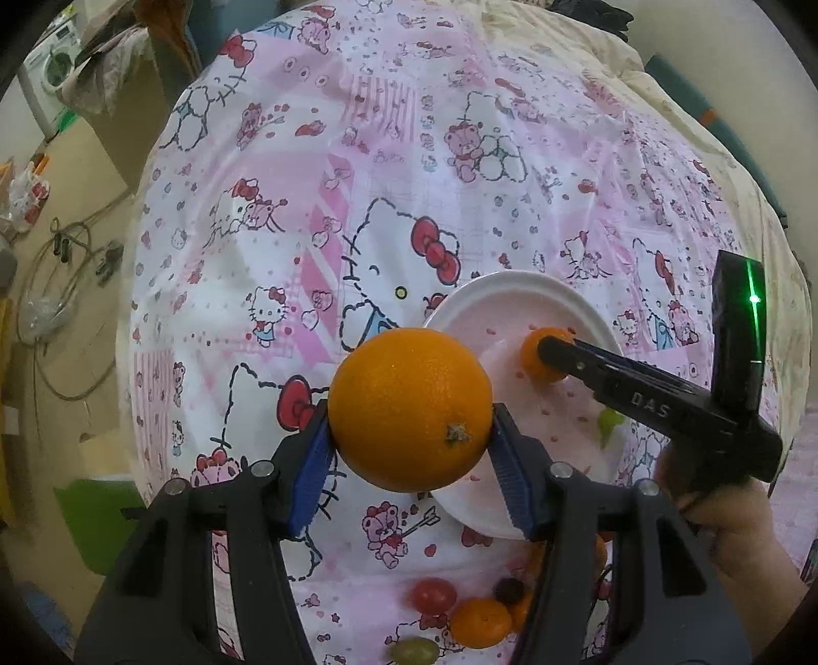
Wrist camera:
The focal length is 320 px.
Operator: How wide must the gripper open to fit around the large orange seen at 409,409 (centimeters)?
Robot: 5.5 cm.
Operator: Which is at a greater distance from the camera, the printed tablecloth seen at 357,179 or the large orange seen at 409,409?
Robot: The printed tablecloth.
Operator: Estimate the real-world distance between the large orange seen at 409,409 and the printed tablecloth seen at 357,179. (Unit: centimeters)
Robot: 21.0 cm.
